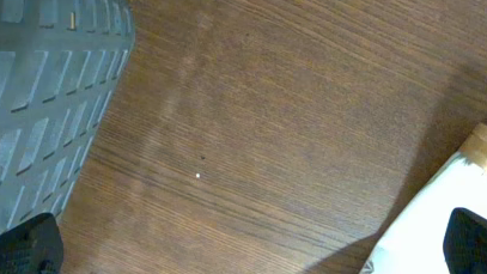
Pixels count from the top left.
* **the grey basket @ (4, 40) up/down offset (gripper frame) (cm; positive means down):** -3.3
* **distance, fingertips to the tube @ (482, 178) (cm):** 23.5
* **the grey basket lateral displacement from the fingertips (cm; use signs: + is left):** 8.1
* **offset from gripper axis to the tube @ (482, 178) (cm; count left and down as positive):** -15.7, 9.8
